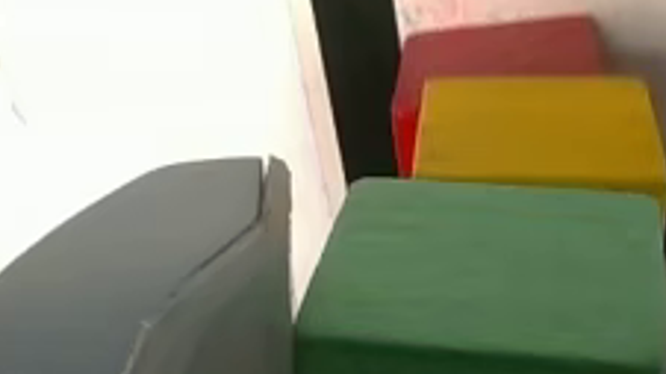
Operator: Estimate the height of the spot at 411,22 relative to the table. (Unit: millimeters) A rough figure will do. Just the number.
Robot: 0
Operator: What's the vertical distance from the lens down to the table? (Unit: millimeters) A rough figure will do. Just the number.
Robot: 244
